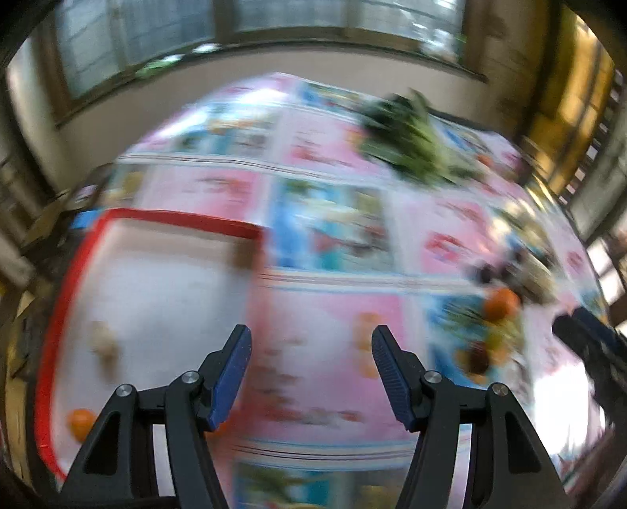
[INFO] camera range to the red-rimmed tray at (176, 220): 7.6 inches
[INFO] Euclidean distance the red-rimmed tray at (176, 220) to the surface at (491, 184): 16.6 inches
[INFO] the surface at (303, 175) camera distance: 10.6 inches
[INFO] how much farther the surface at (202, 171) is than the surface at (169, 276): 2.4 inches
